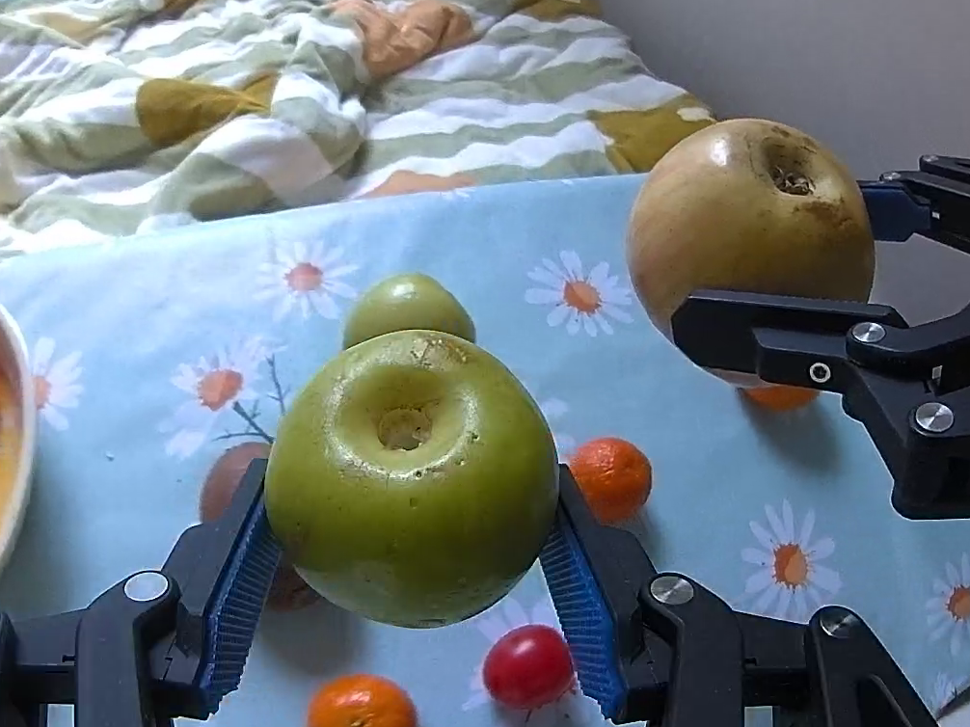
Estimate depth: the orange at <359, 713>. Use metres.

Somewhere near 0.160m.

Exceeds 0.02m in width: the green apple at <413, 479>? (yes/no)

Yes

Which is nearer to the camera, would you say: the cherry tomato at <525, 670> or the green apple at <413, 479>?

The green apple, it seems.

